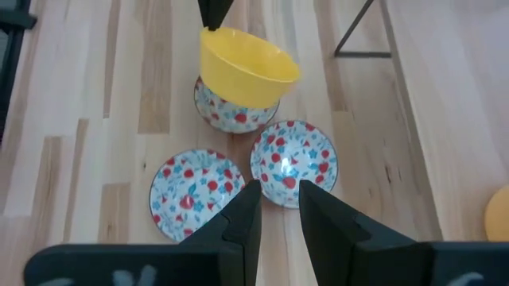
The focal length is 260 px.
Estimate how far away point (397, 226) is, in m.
0.392
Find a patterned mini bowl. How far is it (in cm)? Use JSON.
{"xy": [199, 179], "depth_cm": 36.7}
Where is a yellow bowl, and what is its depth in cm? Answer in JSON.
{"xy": [248, 80], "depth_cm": 24.5}
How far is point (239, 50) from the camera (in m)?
0.320
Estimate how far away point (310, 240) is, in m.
0.090
